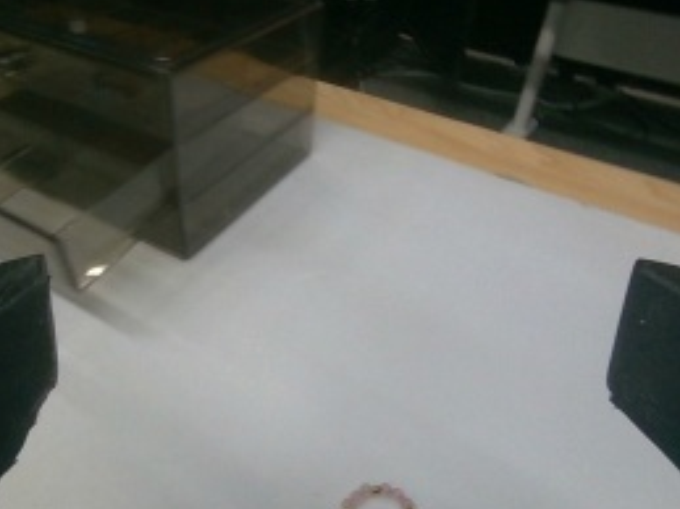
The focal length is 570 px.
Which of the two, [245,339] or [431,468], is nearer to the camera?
[431,468]

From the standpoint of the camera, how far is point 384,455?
22.3 centimetres

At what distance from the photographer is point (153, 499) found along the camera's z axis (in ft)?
0.656

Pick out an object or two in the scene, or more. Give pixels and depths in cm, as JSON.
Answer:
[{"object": "box", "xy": [111, 77], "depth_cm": 24.7}]

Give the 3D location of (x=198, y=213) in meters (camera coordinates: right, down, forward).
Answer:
(-0.073, -0.021, 0.287)

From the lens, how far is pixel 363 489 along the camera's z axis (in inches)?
8.33

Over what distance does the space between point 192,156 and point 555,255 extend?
0.662ft

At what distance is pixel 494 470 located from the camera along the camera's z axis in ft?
0.733

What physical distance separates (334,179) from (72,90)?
16.6cm

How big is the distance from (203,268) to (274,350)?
0.065 metres

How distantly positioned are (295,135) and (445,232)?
0.108m

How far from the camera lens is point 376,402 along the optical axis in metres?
0.242

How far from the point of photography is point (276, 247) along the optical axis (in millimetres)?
312

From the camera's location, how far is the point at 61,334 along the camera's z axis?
0.251 meters

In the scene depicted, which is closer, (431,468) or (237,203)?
(431,468)

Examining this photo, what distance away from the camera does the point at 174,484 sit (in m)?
0.205

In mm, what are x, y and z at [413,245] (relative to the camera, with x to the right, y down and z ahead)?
(39, -5, 323)

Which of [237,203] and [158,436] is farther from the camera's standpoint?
[237,203]
